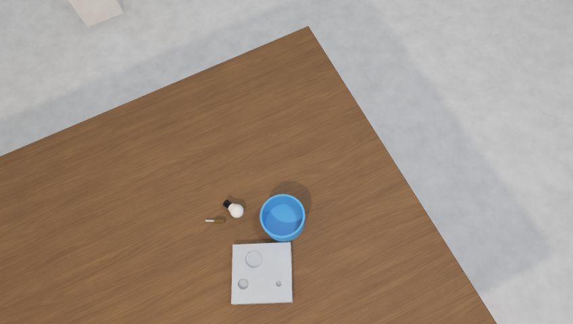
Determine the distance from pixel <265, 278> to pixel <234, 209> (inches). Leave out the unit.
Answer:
5.5
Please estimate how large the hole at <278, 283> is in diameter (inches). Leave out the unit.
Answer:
0.4
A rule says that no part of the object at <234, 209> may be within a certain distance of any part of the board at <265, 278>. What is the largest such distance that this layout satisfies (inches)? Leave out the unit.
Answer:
2.0
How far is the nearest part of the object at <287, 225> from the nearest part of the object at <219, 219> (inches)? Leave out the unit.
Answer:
2.9
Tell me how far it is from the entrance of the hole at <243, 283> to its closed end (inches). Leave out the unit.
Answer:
0.3
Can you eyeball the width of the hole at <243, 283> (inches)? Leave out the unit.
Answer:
0.8
